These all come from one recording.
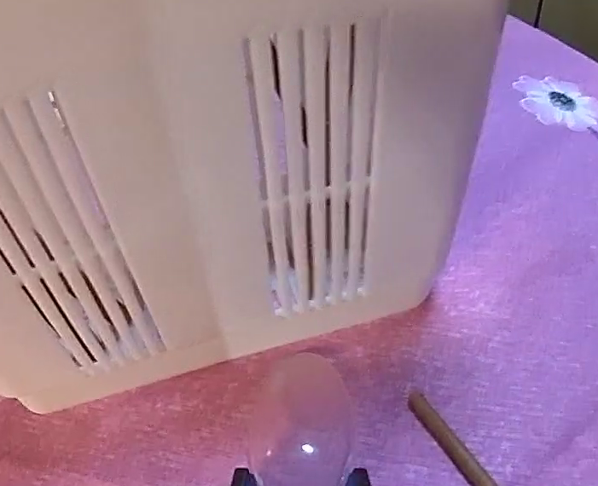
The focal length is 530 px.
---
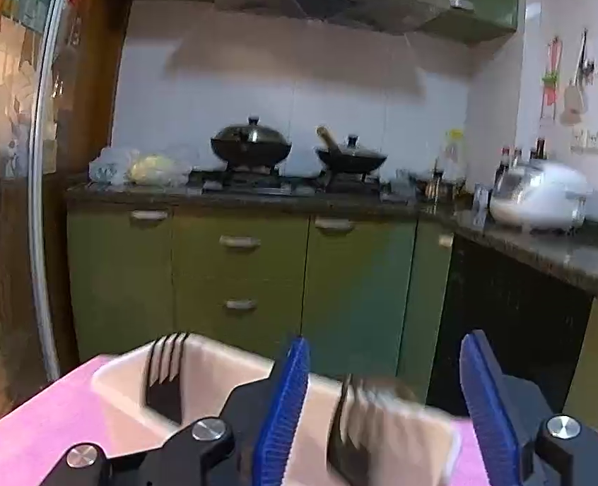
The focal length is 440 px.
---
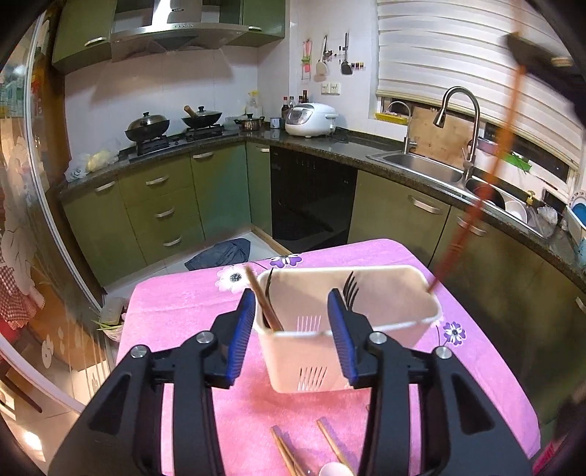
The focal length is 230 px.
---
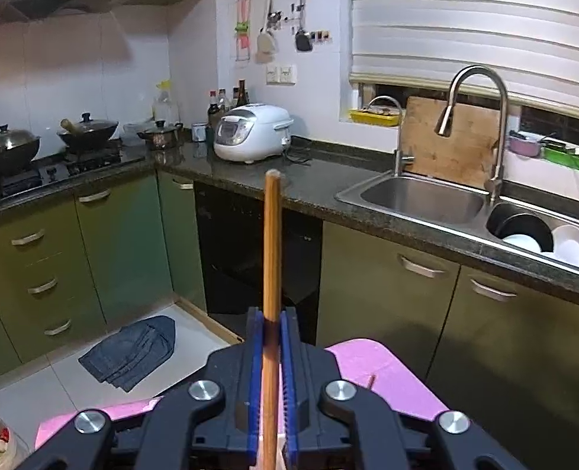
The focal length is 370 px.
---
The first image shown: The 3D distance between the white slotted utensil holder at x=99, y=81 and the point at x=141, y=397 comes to 97 millimeters.
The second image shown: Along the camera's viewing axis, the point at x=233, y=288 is 1509 millimeters out.
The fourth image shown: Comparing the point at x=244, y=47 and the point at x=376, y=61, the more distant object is the point at x=244, y=47.
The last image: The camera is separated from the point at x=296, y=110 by 1641 millimeters.
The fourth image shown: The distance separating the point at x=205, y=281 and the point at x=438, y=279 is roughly 1037 millimeters.
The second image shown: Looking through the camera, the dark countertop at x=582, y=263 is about 789 millimeters away.
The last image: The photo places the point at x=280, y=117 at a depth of 1431 millimeters.
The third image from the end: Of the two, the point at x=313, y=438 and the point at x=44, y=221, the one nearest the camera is the point at x=313, y=438.
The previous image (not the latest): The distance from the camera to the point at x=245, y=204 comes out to 1673 millimeters.
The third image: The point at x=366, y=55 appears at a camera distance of 1030 millimeters.
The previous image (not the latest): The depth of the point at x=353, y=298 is 190 millimeters.
